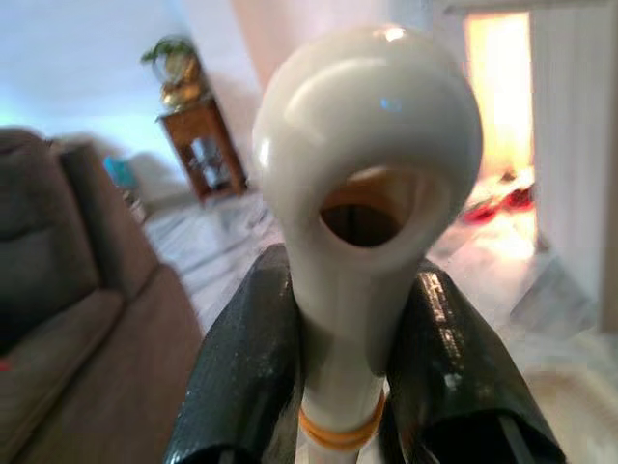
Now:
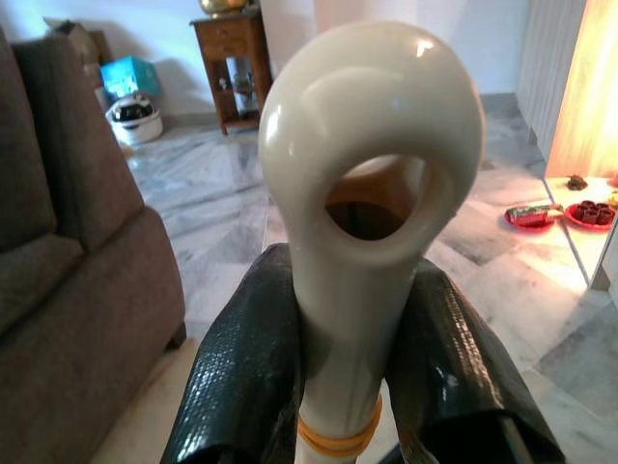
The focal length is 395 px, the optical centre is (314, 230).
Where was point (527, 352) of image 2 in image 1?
[499, 311]
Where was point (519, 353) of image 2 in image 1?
[494, 313]
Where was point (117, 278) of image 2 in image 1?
[153, 321]
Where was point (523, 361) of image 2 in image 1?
[498, 318]
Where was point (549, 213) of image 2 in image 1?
[491, 204]
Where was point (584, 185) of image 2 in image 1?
[512, 178]
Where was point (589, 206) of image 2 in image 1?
[519, 193]
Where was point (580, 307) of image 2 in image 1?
[532, 268]
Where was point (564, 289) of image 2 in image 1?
[516, 258]
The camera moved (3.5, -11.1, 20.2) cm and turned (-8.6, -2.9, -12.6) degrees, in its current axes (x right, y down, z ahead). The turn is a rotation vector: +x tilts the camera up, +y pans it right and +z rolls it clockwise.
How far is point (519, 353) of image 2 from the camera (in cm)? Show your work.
Same point in image 1: (494, 313)
Lens distortion: small
Corrected for the turn = (494, 313) rotated by (8.6, 2.9, 12.6) degrees = (497, 293)
Parallax in y = 293 - 353 = -60 px
Pixels from centre = 293 - 230 = 63 px
Depth = (focal length · move down - pixels from centre · move ahead) / parallax = (395 · (-11.1) - 63 · 20.2) / (-60) = (-4384.5 - 1272.6) / (-60) = -5657.1 / (-60) = 94.3 cm
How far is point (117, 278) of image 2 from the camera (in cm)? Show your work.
Same point in image 1: (153, 321)
Lens distortion: small
Corrected for the turn = (153, 321) rotated by (8.6, 2.9, 12.6) degrees = (169, 226)
Parallax in x = 169 - 117 = 52 px
Pixels from centre = 169 - 314 = -145 px
Depth = (focal length · move right - pixels from centre · move ahead) / parallax = (395 · 3.5 - (-145) · 20.2) / 52 = (1382.5 - (-2929)) / 52 = 4311.5 / 52 = 82.9 cm
